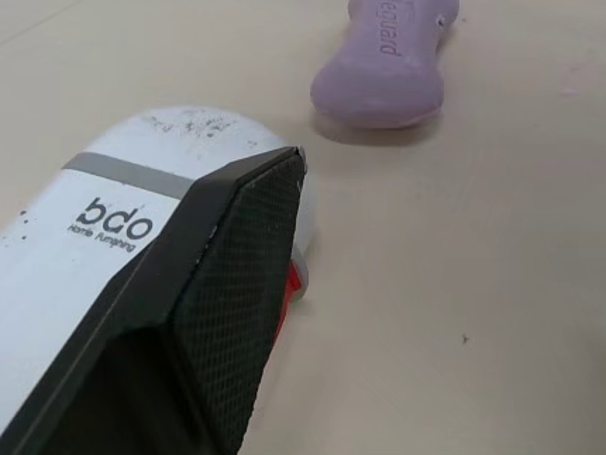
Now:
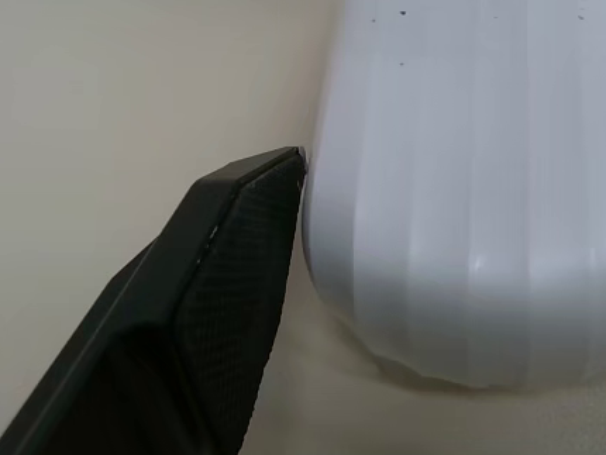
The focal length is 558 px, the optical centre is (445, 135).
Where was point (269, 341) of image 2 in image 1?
on the gripper
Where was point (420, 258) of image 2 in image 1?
out of view
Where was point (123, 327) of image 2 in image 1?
on the gripper
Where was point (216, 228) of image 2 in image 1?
on the gripper
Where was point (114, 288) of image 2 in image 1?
on the gripper
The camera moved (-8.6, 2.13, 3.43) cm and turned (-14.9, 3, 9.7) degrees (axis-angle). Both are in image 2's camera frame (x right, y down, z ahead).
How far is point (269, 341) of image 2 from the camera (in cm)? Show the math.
Match in image 1: it moves with the camera, so can't triangulate
Depth ≈ 8.1 cm
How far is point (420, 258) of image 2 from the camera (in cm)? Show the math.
Match in image 1: out of view, so can't triangulate
Depth ≈ 7.2 cm
